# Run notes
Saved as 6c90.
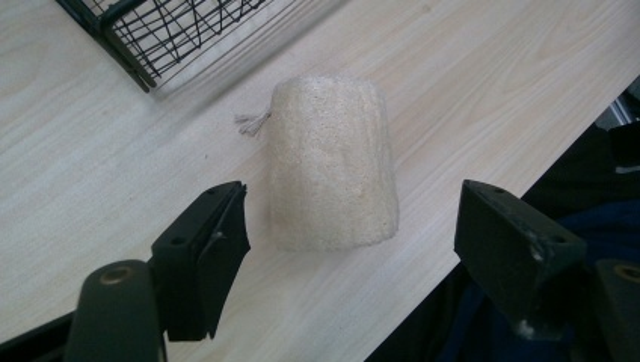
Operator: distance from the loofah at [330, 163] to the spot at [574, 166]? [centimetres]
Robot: I'd say 30.5 centimetres.
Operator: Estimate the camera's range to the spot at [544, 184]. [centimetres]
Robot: About 31.8 centimetres from the camera.
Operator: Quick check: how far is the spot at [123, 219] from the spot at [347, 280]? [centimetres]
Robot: They're about 13.5 centimetres apart.
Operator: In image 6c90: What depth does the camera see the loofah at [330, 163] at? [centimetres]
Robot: The loofah at [330, 163] sits about 14.2 centimetres away.
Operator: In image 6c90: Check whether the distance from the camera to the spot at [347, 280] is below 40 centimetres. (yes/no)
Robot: Yes
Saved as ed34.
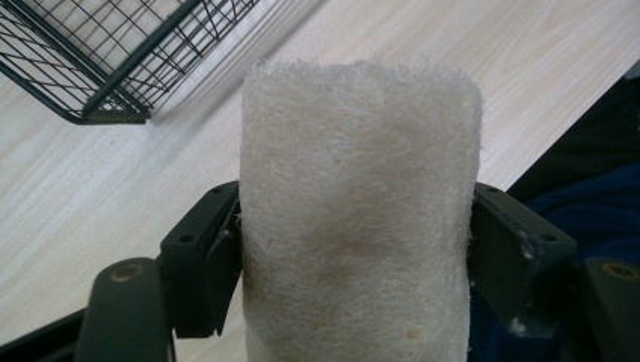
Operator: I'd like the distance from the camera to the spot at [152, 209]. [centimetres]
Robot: Roughly 19.9 centimetres.
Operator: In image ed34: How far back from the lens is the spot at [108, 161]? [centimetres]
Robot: Roughly 18.9 centimetres.
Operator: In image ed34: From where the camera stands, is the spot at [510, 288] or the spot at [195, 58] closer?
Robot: The spot at [510, 288] is in front.
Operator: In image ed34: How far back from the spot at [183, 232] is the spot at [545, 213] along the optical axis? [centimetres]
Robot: Around 24.6 centimetres, I think.
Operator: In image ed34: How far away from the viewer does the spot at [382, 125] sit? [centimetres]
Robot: Looks like 6.7 centimetres.
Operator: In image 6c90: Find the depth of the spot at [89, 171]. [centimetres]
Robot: 16.8 centimetres, roughly.
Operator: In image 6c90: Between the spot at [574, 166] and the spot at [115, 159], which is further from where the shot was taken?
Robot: Farther: the spot at [574, 166]
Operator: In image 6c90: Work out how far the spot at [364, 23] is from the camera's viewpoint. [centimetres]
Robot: The spot at [364, 23] sits about 20.9 centimetres away.
